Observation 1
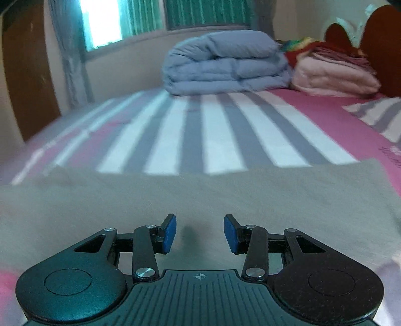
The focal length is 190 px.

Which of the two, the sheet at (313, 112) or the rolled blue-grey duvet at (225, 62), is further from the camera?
The rolled blue-grey duvet.

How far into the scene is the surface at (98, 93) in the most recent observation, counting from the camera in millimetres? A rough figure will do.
Roughly 1381 mm.

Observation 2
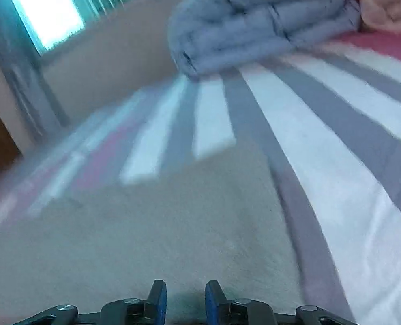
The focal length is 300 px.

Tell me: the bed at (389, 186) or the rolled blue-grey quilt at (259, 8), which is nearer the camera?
The bed.

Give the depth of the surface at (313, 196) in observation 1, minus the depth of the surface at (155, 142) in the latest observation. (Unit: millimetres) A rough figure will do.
-258 mm.

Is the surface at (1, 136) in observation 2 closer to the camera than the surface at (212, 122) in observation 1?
No.

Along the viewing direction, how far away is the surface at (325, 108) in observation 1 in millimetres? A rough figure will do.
Roughly 444 mm.

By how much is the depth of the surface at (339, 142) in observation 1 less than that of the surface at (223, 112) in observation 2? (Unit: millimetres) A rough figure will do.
163 mm.

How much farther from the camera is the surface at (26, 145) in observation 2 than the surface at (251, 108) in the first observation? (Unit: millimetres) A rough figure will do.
1256 mm.

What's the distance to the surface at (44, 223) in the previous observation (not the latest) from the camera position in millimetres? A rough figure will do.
Roughly 189 mm.

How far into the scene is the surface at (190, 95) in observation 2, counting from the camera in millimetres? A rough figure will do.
Roughly 654 mm.

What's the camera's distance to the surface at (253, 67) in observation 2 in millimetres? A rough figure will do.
Roughly 674 mm.

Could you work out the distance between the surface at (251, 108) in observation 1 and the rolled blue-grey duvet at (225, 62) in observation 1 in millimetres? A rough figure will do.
Roughly 325 mm.

